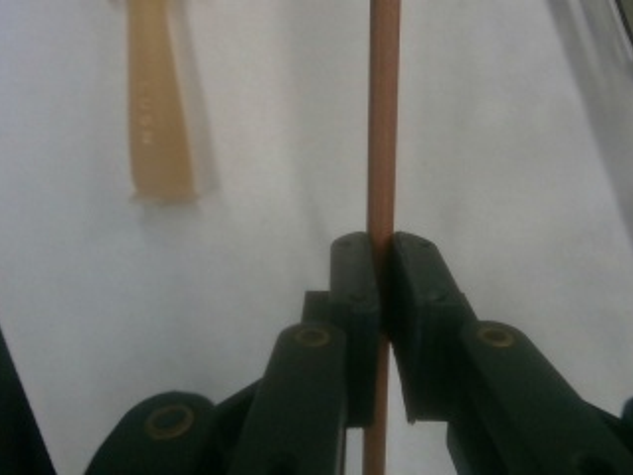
is the spot at column 325, row 119 nearer to camera compared to the spot at column 378, row 88 -> No
What's the as-the-crow-flies distance from the spot at column 325, row 119 to the thin brown chopstick at column 380, row 119? -> About 7.0 centimeters
Measure how far the spot at column 461, row 161 and the spot at column 378, row 88 are from each other. -> About 7.9 centimeters
What depth does the camera see the thin brown chopstick at column 380, row 119 at? -> About 8.4 centimeters
What depth would a depth sensor at the camera report for the spot at column 184, row 270? -> About 15.0 centimeters
Estimate how far the spot at column 119, row 74 lies from the spot at column 184, row 270 in the physical scene. -> About 7.0 centimeters
Please tell me the depth of the spot at column 119, row 74 as seen from the camera. -> About 14.9 centimeters
What's the range from the camera to the spot at column 461, row 161? -> About 15.1 centimeters
